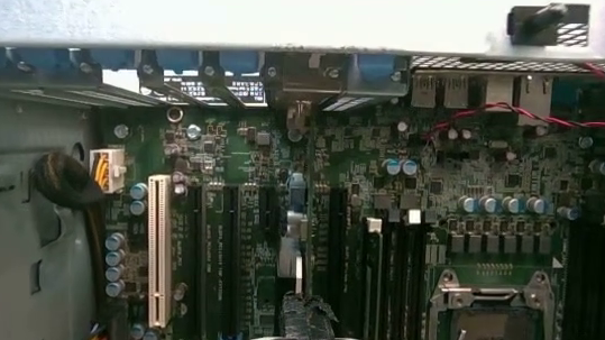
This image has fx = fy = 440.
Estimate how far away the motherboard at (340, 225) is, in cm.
26.2
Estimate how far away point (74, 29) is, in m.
0.104
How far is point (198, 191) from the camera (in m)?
0.250
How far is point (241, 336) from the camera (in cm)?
26.3
